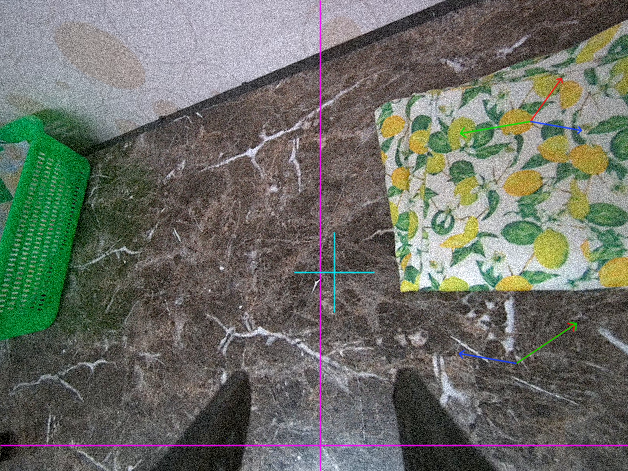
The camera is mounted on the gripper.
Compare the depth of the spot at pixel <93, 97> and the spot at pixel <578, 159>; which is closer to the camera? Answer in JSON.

{"answer": "spot at pixel <578, 159>"}

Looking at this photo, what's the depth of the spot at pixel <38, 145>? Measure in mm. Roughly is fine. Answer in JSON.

{"answer_mm": 446}

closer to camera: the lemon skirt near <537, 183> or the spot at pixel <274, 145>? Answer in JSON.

{"answer": "lemon skirt near <537, 183>"}

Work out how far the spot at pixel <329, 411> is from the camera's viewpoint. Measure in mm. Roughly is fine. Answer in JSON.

{"answer_mm": 251}

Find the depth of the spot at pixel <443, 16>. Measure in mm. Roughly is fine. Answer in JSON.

{"answer_mm": 278}

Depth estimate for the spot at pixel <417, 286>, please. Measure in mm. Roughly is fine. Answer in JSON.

{"answer_mm": 219}

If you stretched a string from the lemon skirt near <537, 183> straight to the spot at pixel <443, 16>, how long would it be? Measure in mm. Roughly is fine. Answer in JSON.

{"answer_mm": 206}

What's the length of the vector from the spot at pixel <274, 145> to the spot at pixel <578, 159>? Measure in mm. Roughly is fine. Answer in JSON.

{"answer_mm": 298}

